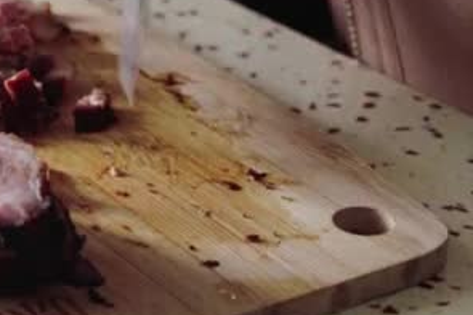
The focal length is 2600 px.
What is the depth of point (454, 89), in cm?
112.0
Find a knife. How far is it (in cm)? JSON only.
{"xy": [135, 2], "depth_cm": 95.7}
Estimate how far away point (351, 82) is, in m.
1.097
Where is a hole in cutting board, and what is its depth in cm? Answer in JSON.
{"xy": [363, 220], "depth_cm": 95.9}
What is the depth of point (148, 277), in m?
0.906
